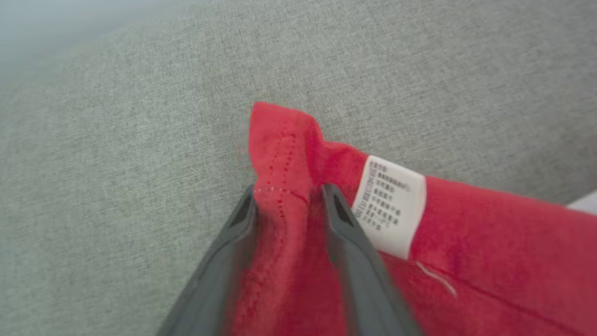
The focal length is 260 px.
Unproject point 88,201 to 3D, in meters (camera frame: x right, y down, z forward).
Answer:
(-0.096, 0.016, 0.110)

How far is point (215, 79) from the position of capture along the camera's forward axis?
0.401ft

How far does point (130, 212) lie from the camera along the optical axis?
107mm

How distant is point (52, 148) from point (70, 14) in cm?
21.5

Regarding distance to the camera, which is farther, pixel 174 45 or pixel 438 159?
pixel 174 45

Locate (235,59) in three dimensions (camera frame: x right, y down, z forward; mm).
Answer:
(-32, -54, 125)

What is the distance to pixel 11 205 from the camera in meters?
0.12

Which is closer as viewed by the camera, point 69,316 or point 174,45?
point 69,316

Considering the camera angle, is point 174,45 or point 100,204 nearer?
point 100,204

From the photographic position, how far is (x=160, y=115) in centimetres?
11.9

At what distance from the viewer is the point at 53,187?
0.11 metres

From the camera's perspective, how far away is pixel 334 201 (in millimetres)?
91

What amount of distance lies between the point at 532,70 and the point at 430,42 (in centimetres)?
4.3

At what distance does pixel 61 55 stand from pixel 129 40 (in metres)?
0.05

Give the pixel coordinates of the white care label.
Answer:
[391, 213]

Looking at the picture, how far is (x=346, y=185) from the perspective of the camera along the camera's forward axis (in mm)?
104

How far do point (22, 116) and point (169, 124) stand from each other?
0.10 metres

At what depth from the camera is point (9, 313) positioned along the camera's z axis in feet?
0.34
